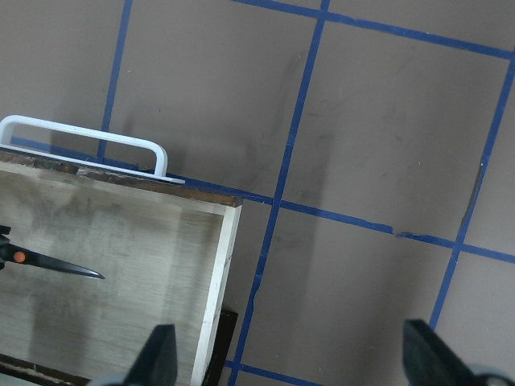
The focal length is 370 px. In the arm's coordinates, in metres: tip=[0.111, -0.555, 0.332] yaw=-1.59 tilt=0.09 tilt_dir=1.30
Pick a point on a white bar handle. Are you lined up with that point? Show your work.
White bar handle: at (10, 122)
Where the gripper would land: (291, 218)
Offset right in the picture: about -0.272 m
Offset up in the picture: about 0.116 m
Picture right, in the arm's axes = (cos(yaw), sin(yaw)) = (cos(-1.59), sin(-1.59)) = (-0.019, -1.000)
Picture up, in the arm's axes = (-sin(yaw), cos(yaw)) = (1.000, -0.019)
Move = offset right * picture right + offset up * picture up = -0.272 * (-0.019, -1.000) + 0.116 * (1.000, -0.019) = (0.121, 0.270) m
Goal = tip + move = (0.111, -0.555) + (0.121, 0.270) = (0.232, -0.285) m
Length of the move = sqrt(0.121^2 + 0.270^2) = 0.296 m
Lined up (within 0.02 m)? 0.296 >= 0.02, so no
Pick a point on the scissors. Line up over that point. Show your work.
Scissors: at (13, 253)
Where the gripper would land: (291, 218)
Offset right in the picture: about -0.243 m
Offset up in the picture: about -0.005 m
Picture right, in the arm's axes = (cos(yaw), sin(yaw)) = (cos(-1.59), sin(-1.59)) = (-0.019, -1.000)
Picture up, in the arm's axes = (-sin(yaw), cos(yaw)) = (1.000, -0.019)
Move = offset right * picture right + offset up * picture up = -0.243 * (-0.019, -1.000) + (-0.005) * (1.000, -0.019) = (0.000, 0.243) m
Goal = tip + move = (0.111, -0.555) + (0.000, 0.243) = (0.111, -0.312) m
Length of the move = sqrt(0.000^2 + 0.243^2) = 0.243 m
Lined up before the move (within 0.02 m)? 0.243 >= 0.02, so no
